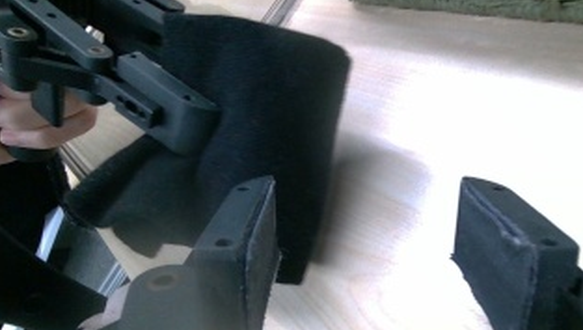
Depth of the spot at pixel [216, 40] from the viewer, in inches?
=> Its depth is about 5.6 in.
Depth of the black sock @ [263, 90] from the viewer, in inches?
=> Its depth is about 5.4 in.
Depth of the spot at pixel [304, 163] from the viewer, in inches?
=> Its depth is about 5.6 in.
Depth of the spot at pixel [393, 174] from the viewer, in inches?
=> Its depth is about 6.4 in.
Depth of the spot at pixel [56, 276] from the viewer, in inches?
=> Its depth is about 19.2 in.
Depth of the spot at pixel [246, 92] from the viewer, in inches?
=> Its depth is about 5.5 in.
